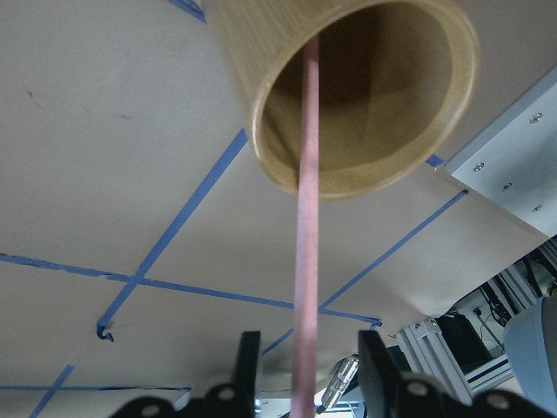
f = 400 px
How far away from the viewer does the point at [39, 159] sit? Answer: 26.2 cm
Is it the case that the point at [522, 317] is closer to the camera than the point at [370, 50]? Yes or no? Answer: No
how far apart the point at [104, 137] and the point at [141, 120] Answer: 2.7 cm
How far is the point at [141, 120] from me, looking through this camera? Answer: 26.1 cm
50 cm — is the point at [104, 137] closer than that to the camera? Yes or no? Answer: Yes
